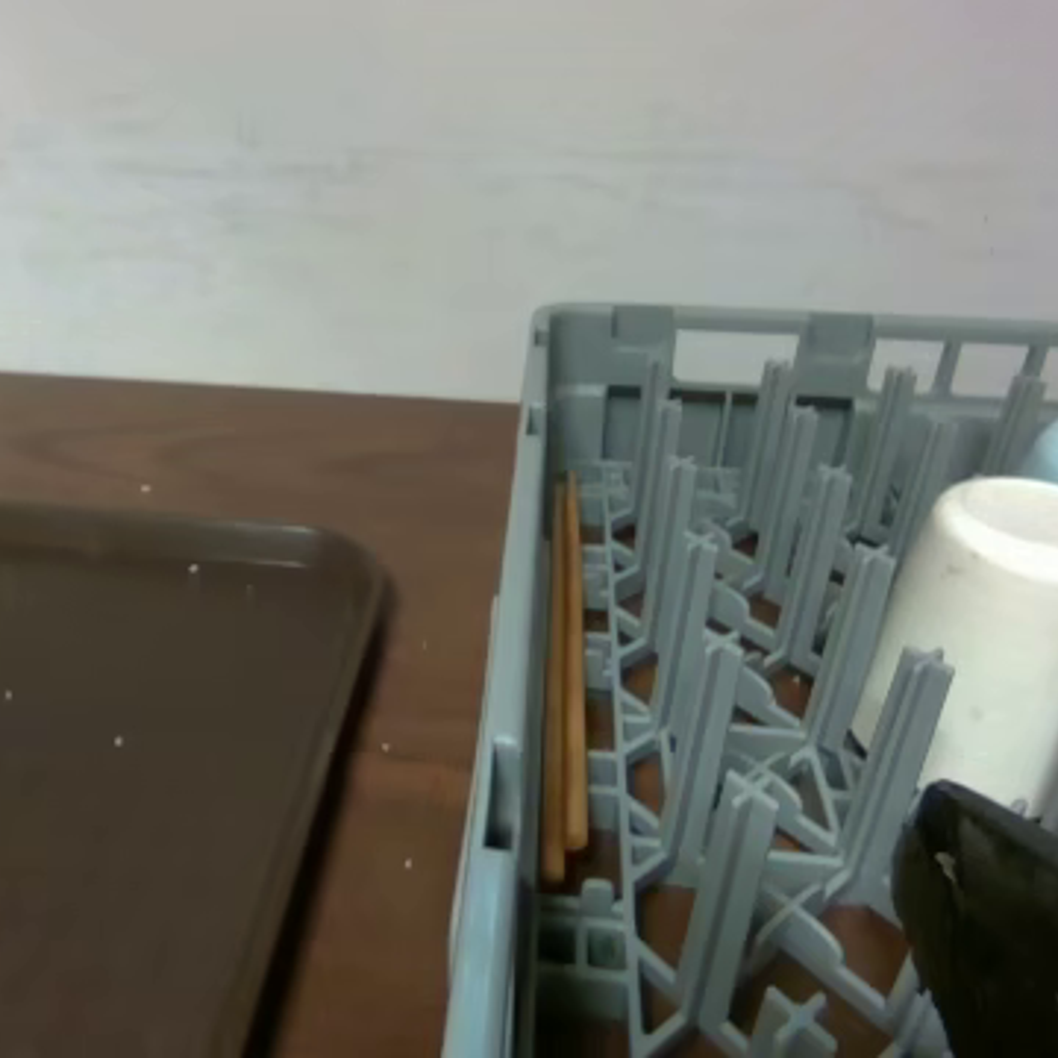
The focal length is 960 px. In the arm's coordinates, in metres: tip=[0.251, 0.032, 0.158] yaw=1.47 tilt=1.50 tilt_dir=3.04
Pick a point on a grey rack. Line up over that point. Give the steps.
Grey rack: at (512, 794)
Where the gripper would land: below the picture
Error right in the picture ≈ 0.019 m
Error up in the picture ≈ 0.085 m
Picture right, in the arm's axes = (cos(yaw), sin(yaw)) = (cos(1.47), sin(1.47)) = (0.101, 0.995)
Picture up, in the arm's axes = (-sin(yaw), cos(yaw)) = (-0.995, 0.101)
Move = error right × picture right + error up × picture up = 0.019 × (0.101, 0.995) + 0.085 × (-0.995, 0.101) = (-0.083, 0.027) m
Goal = tip + move = (0.251, 0.032) + (-0.083, 0.027) = (0.168, 0.059) m
Length of the move = √((-0.083)² + 0.027²) = 0.087 m
Lined up before moving (within 0.02 m)? 0.087 ≥ 0.02, so no
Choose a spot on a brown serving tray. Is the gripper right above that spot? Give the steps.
Brown serving tray: at (16, 677)
Where the gripper would land: below the picture
Error right in the picture ≈ -0.163 m
Error up in the picture ≈ 0.234 m
Picture right, in the arm's axes = (cos(yaw), sin(yaw)) = (cos(1.47), sin(1.47)) = (0.101, 0.995)
Picture up, in the arm's axes = (-sin(yaw), cos(yaw)) = (-0.995, 0.101)
Move = error right × picture right + error up × picture up = -0.163 × (0.101, 0.995) + 0.234 × (-0.995, 0.101) = (-0.249, -0.139) m
Goal = tip + move = (0.251, 0.032) + (-0.249, -0.139) = (0.002, -0.107) m
Length of the move = √((-0.249)² + (-0.139)²) = 0.285 m
Lined up (within 0.02 m)? 0.285 ≥ 0.02, so no
